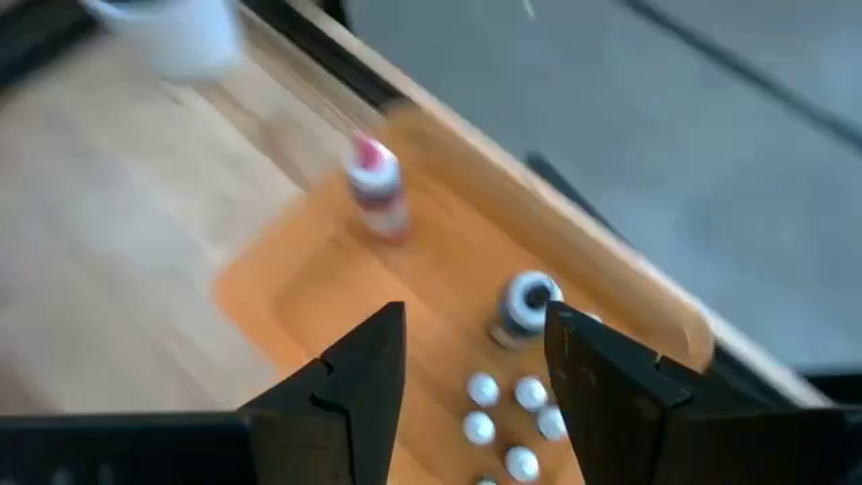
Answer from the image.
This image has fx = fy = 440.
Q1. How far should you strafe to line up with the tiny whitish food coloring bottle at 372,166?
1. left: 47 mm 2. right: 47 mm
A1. 1.

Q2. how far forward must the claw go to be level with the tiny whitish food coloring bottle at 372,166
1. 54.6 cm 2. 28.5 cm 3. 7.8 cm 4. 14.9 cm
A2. 4.

